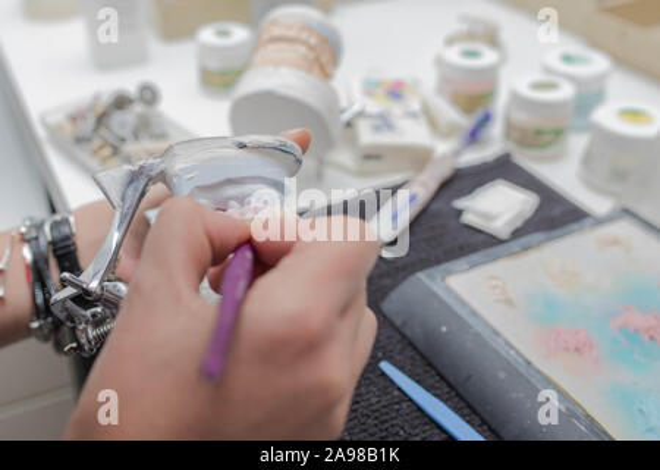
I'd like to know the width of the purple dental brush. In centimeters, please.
0.9 centimeters
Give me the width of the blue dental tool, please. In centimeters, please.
1.0 centimeters
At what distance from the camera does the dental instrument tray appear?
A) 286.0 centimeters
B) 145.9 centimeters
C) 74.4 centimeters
C) 74.4 centimeters
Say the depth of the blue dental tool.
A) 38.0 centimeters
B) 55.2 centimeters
B) 55.2 centimeters
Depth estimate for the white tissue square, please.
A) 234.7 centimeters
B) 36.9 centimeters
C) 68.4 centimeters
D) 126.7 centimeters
C) 68.4 centimeters
